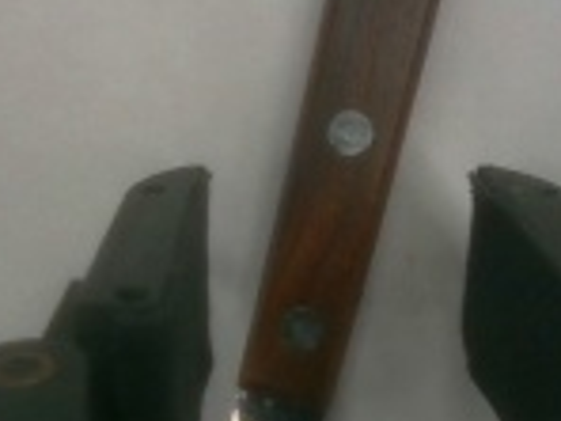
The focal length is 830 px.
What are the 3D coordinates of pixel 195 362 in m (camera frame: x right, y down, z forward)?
(-0.009, 0.015, 0.085)

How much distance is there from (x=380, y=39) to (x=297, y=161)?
2.0 cm

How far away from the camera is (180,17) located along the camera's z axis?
119 millimetres

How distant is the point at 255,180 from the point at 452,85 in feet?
0.104

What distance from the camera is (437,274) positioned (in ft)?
0.394

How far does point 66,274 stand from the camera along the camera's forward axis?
0.122 meters

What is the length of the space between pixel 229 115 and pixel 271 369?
3.7 cm

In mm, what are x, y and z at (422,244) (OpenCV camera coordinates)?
(20, 5, 120)

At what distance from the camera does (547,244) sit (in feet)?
0.260

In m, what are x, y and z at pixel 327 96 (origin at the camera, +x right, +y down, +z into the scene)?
(0.006, -0.015, 0.109)

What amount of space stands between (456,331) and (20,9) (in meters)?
0.079

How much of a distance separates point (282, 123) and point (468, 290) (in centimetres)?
3.5

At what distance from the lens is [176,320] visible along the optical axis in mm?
74

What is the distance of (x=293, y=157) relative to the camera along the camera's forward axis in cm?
11.1

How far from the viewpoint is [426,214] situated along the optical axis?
0.120 metres

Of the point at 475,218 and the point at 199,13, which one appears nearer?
the point at 475,218

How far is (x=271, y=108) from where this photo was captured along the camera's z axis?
12.0 centimetres

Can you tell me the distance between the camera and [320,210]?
110 millimetres

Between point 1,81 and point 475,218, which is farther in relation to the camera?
point 1,81

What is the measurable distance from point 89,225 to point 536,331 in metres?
0.068
